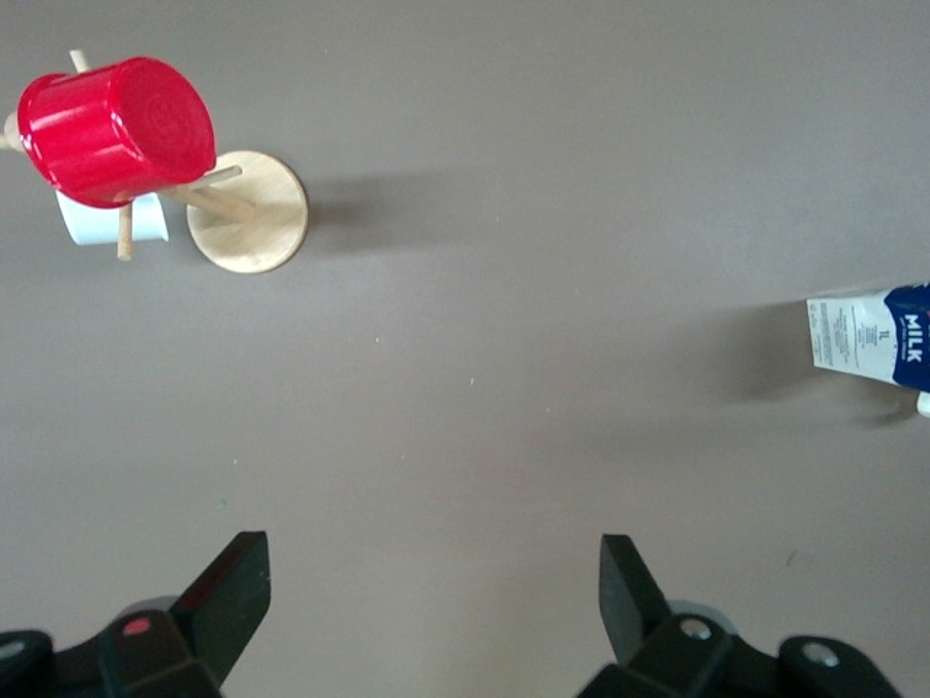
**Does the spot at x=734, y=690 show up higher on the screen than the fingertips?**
No.

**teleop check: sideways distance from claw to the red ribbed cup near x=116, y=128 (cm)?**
My estimate is 17.1 centimeters to the left.

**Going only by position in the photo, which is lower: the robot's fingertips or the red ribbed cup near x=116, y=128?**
The robot's fingertips are lower in the photo.

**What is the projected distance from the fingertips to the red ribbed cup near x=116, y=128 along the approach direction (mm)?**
136 millimeters from the fingertips.

